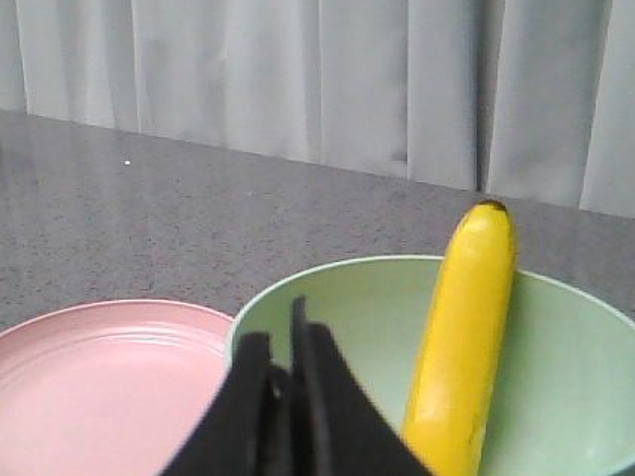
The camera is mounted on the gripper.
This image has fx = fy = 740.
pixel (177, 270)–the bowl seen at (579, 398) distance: 37.1 cm
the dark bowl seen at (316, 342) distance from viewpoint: not in frame
